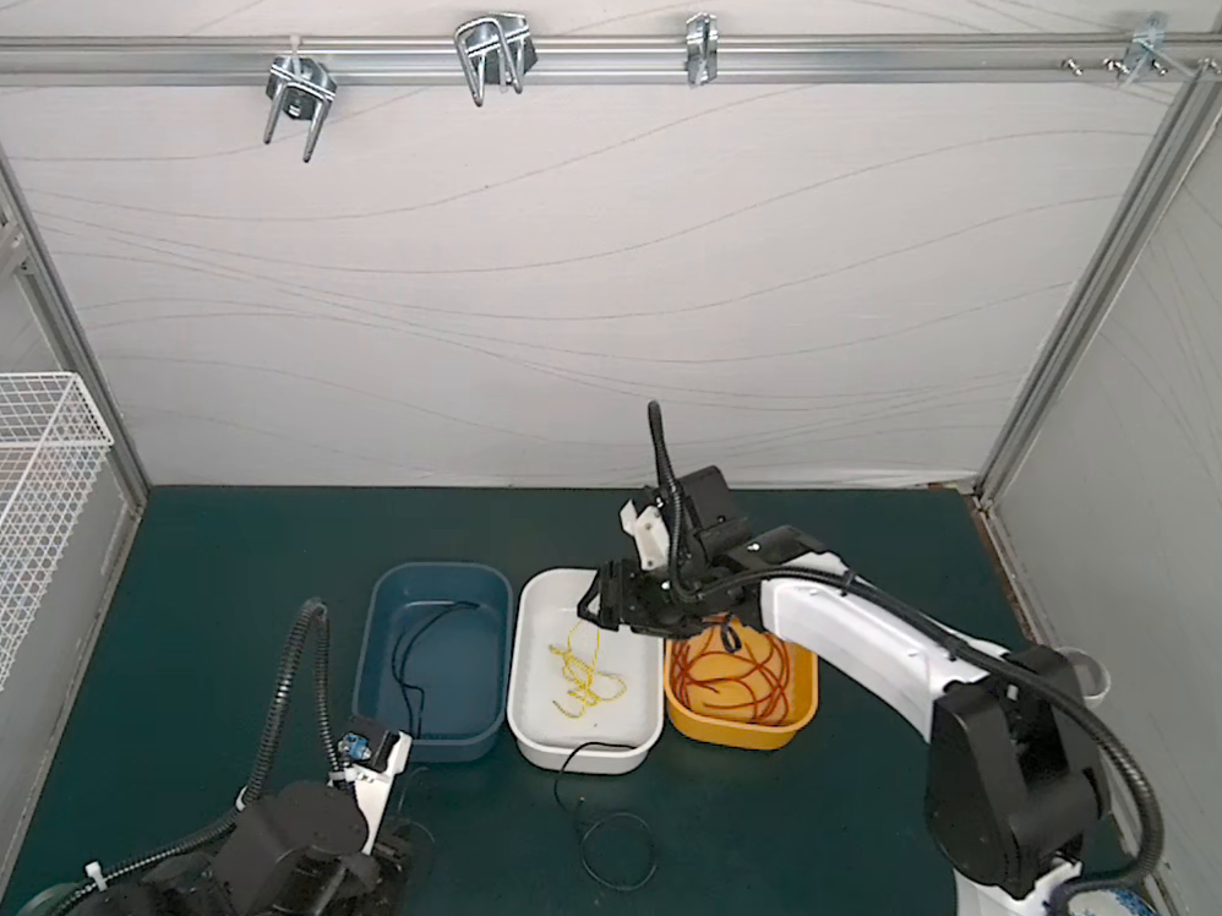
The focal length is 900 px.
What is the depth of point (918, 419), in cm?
118.9
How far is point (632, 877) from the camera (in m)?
0.885
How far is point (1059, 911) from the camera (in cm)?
56.4
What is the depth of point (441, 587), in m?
1.051
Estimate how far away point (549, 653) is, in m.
1.058
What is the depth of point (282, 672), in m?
0.485
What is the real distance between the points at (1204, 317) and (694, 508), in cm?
58.5
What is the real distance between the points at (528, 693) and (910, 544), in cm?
59.6
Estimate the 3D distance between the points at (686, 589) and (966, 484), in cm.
75.6
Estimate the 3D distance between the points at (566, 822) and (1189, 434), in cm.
74.8
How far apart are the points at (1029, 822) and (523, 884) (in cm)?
50.4
